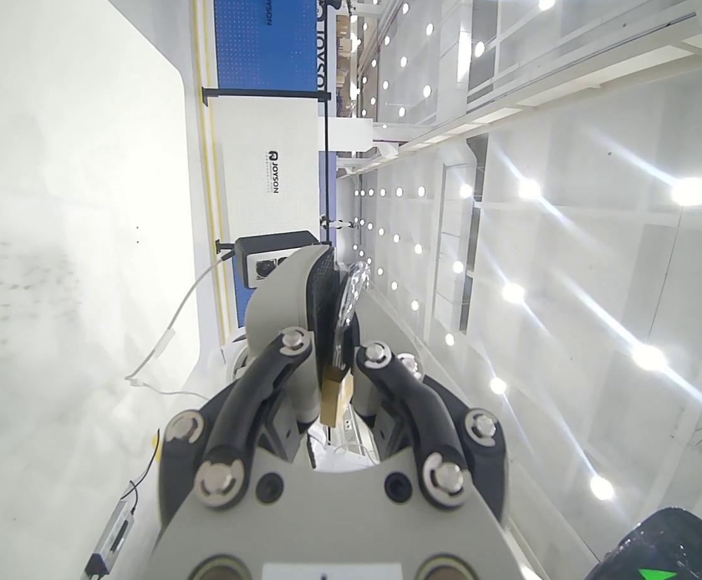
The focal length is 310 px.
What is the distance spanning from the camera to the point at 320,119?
2.938 meters

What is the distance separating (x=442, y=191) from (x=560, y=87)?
3.080 meters

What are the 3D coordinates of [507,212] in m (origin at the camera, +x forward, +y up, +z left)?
(6.095, 1.575, -3.178)

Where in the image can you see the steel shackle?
(354, 288)

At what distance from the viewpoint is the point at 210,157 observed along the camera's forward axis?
2881mm

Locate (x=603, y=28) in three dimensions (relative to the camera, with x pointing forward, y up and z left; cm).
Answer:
(395.7, 381.9, -372.4)

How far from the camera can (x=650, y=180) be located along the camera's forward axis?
13.886 ft

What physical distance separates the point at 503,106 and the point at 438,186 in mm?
2392

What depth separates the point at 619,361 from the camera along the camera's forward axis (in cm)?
490.6

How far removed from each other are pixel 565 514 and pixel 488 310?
13.801 feet

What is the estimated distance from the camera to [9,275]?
205 millimetres

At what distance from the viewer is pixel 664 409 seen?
174.61 inches

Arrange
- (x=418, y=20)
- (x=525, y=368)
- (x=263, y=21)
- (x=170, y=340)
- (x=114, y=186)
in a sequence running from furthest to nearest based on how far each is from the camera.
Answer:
1. (x=418, y=20)
2. (x=525, y=368)
3. (x=263, y=21)
4. (x=170, y=340)
5. (x=114, y=186)

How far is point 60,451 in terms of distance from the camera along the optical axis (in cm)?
26.3

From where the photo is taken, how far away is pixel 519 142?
18.539ft

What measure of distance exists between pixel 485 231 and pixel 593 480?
5.080 meters

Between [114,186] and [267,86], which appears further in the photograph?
[267,86]

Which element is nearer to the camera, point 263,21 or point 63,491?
point 63,491

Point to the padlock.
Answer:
(335,395)
